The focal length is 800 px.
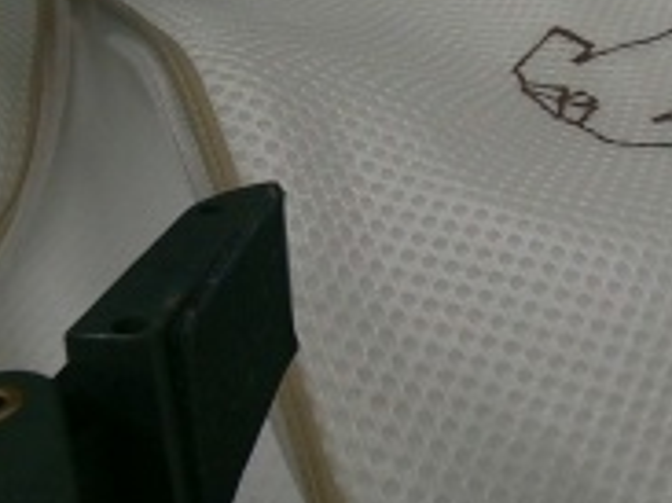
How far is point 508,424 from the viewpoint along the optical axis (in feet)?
0.47

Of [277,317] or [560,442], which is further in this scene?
[560,442]

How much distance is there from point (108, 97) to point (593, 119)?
0.12 meters

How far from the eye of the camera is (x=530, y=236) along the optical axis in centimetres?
15.7

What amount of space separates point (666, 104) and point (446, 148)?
0.217 ft

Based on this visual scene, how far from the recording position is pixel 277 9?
0.789 feet

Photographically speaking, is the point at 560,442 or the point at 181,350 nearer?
the point at 181,350

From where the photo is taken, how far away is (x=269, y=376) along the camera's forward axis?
9.6 centimetres

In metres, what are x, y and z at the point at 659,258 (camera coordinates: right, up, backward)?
(0.067, -0.002, -0.157)

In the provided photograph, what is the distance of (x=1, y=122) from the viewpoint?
217 millimetres

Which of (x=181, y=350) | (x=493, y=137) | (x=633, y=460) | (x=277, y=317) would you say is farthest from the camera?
(x=493, y=137)

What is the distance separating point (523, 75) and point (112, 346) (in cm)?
16.3

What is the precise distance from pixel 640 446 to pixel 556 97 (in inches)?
3.84

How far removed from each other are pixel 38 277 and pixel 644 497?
0.14 metres

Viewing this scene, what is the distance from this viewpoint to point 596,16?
220 millimetres

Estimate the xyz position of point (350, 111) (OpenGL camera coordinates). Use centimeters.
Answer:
(0.4, 2.9, -16.8)

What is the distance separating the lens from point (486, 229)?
0.16 m

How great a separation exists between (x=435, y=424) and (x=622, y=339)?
1.59 inches

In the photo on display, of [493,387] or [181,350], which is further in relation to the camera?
[493,387]

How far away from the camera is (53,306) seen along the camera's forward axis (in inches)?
7.32

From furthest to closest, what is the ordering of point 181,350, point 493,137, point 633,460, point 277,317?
point 493,137, point 633,460, point 277,317, point 181,350

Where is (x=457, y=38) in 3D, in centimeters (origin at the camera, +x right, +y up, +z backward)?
(3.5, 6.1, -22.3)

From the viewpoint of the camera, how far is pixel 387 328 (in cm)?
14.7
